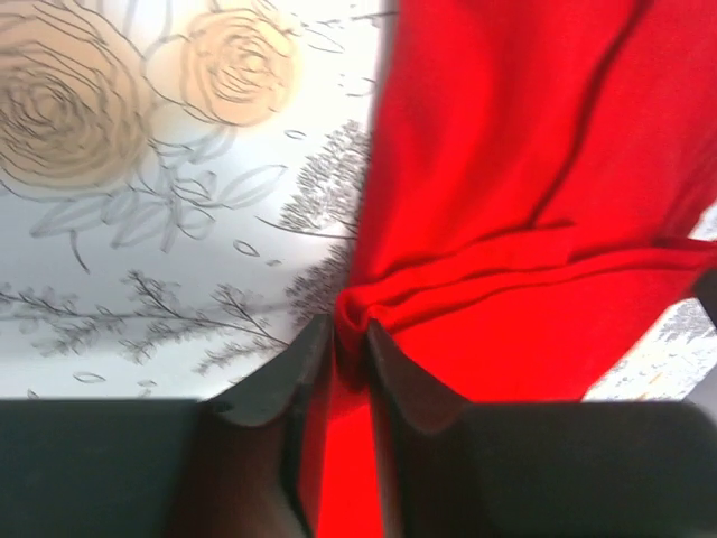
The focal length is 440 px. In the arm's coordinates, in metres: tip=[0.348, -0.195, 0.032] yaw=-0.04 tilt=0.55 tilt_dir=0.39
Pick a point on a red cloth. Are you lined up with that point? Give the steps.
Red cloth: pixel (541, 185)
Going straight down, the gripper lands at: (323, 297)
Offset right in the picture: about 0.087 m
Offset up in the picture: about 0.030 m
Picture right, in the arm's axes = (cos(yaw), sin(yaw)) = (cos(-0.04), sin(-0.04)) = (0.999, -0.040)
Picture up, in the arm's axes = (-sin(yaw), cos(yaw)) = (0.040, 0.999)
Move = offset right * picture right + offset up * picture up = 0.087 * (0.999, -0.040) + 0.030 * (0.040, 0.999) = (0.088, 0.026) m
Target = tip + move = (0.348, -0.195) + (0.088, 0.026) = (0.436, -0.169) m
Distance to move = sqrt(0.088^2 + 0.026^2) = 0.092 m
Lined up (within 0.02 m)? 0.092 >= 0.02, so no
